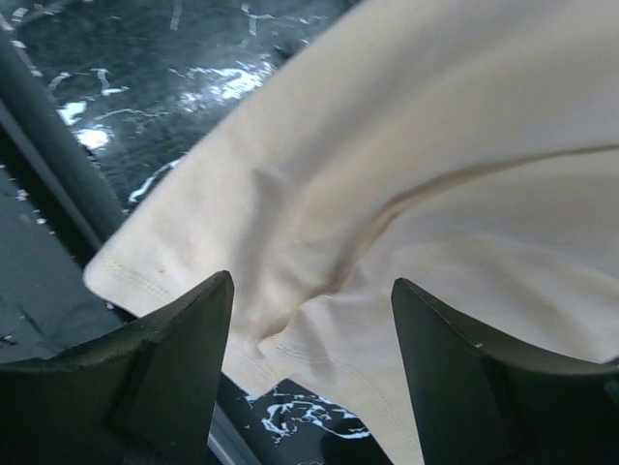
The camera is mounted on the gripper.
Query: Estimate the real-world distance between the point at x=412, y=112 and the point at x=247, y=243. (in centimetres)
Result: My estimate is 8.7 cm.
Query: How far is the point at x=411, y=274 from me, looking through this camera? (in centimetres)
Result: About 17.4 cm.
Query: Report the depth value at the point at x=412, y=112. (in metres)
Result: Depth: 0.139 m.
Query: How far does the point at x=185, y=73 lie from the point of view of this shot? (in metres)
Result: Approximately 0.141 m.
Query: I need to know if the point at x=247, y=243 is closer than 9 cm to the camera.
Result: No.
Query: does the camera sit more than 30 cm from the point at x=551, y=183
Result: No.
